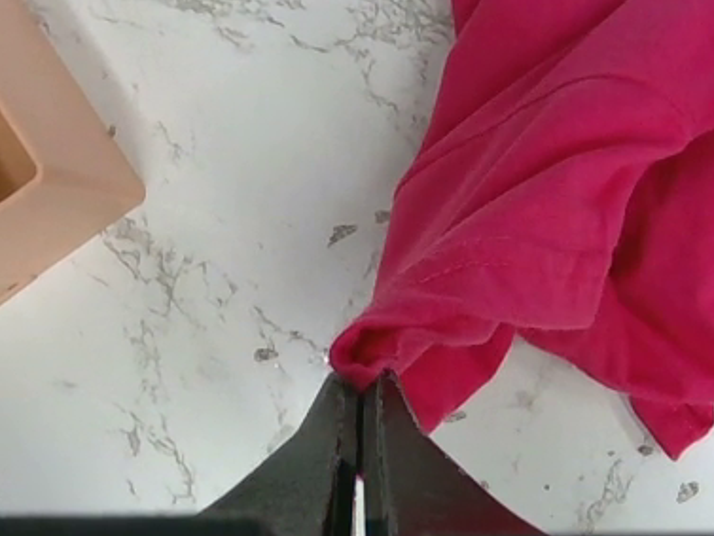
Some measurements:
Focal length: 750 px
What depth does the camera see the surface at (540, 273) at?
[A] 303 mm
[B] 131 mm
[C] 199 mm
C

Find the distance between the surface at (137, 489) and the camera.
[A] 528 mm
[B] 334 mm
B

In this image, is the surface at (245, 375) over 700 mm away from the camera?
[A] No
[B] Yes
A

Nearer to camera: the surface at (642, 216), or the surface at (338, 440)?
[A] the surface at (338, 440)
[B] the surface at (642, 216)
A

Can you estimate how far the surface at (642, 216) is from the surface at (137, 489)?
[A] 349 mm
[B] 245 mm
B

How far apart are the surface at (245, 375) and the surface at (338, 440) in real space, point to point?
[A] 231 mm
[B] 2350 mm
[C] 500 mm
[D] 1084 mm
A

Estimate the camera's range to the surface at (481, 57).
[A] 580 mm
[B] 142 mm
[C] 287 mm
C

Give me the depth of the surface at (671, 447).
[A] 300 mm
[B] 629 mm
A

